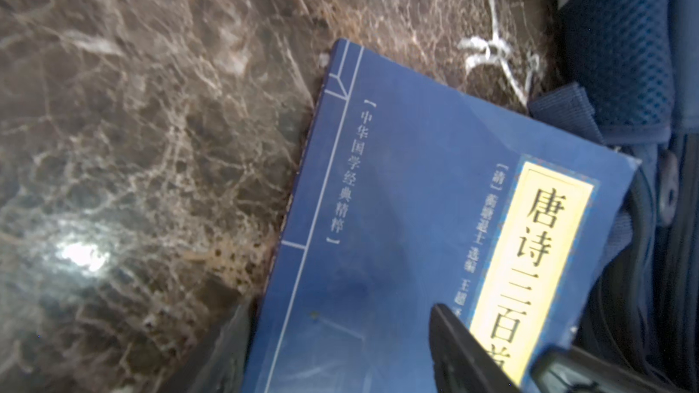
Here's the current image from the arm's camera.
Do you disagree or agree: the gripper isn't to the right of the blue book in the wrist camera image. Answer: Agree
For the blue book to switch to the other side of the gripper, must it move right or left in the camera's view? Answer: Left
